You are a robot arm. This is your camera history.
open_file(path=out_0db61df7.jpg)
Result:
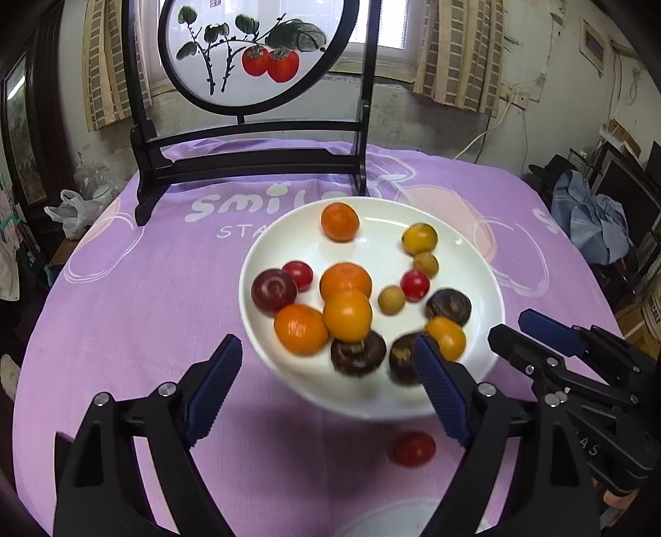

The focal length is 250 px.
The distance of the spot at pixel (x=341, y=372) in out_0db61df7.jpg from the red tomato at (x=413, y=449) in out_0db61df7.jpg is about 8.1 cm.
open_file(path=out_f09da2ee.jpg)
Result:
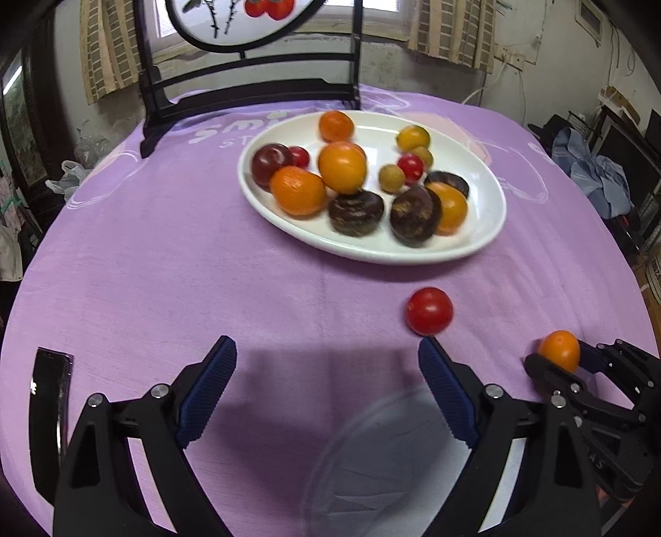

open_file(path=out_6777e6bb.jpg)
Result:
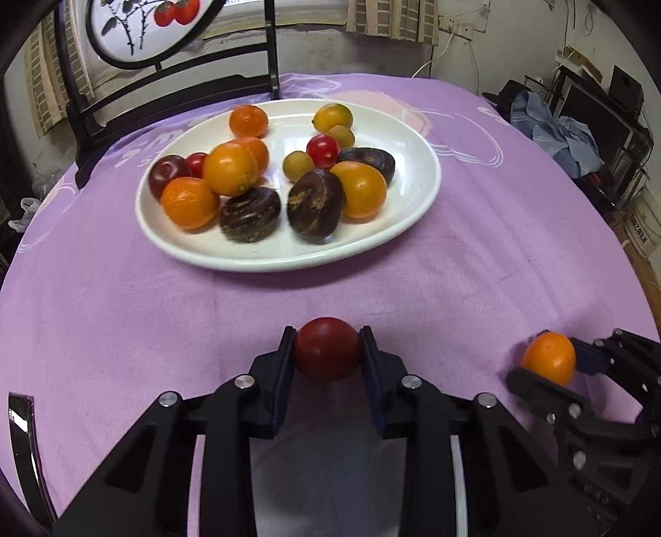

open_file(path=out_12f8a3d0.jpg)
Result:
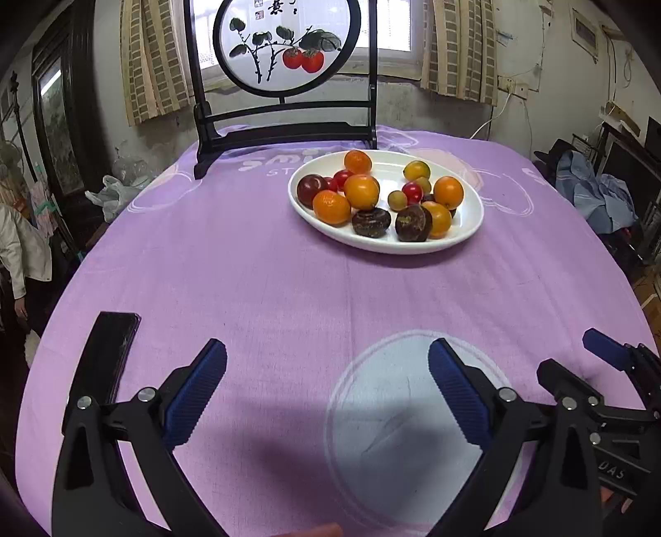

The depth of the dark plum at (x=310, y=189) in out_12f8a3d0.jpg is 28.4 cm.
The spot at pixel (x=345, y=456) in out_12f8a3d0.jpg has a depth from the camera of 13.6 cm.
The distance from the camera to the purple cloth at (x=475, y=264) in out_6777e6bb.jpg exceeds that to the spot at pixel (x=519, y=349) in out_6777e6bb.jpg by 3.6 cm.
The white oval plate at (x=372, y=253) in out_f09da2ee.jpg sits 14.4 cm from the camera.
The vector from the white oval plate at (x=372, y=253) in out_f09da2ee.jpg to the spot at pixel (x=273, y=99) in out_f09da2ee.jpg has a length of 34.2 cm.
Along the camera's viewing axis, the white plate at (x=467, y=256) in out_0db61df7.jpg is 26.3 cm out.
